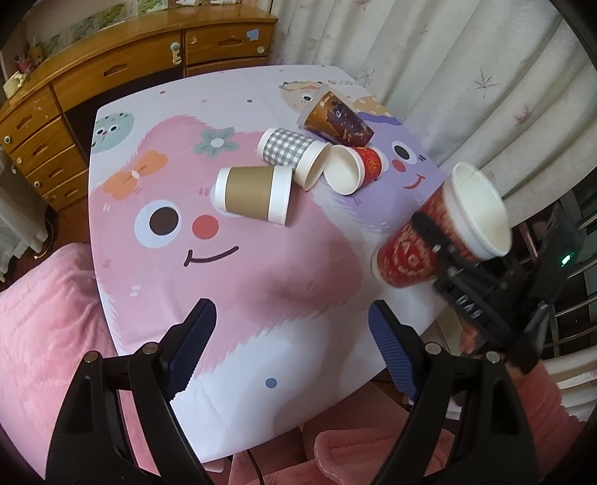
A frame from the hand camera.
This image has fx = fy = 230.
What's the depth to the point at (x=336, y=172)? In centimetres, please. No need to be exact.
33 centimetres
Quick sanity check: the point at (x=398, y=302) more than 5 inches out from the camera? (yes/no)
yes
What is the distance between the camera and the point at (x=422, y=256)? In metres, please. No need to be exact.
0.22 metres
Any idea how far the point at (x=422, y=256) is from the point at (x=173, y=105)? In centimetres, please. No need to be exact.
49 centimetres
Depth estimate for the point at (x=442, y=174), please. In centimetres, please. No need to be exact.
46 centimetres
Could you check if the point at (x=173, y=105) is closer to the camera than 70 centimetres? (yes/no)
yes
